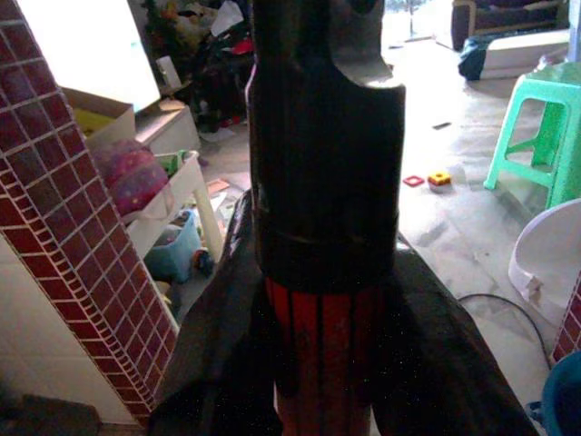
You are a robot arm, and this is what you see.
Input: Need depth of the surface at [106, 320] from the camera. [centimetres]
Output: 63.2 centimetres
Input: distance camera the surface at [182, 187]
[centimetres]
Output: 101.3 centimetres
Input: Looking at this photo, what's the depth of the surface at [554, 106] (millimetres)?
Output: 1243 millimetres
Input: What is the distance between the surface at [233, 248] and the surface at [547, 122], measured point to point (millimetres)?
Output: 1539 millimetres
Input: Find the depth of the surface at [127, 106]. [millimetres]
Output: 1032 millimetres
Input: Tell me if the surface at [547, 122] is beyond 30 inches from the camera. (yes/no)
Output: Yes
